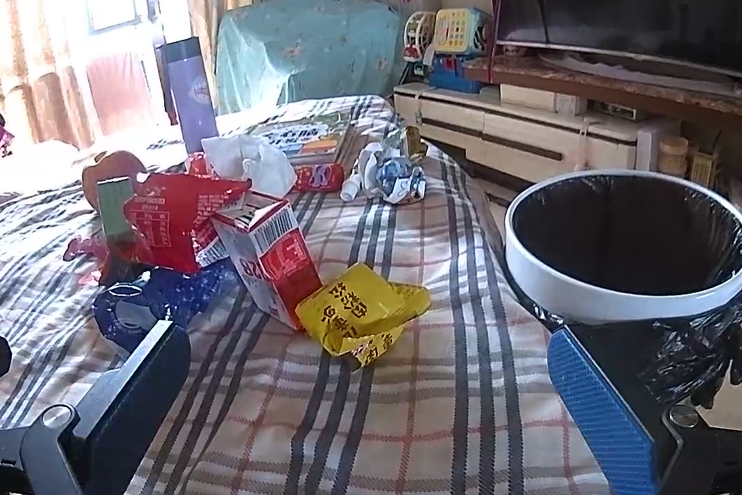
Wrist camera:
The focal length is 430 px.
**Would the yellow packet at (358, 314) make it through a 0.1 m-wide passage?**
Yes.

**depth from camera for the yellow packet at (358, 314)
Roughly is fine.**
Depth: 22 cm.

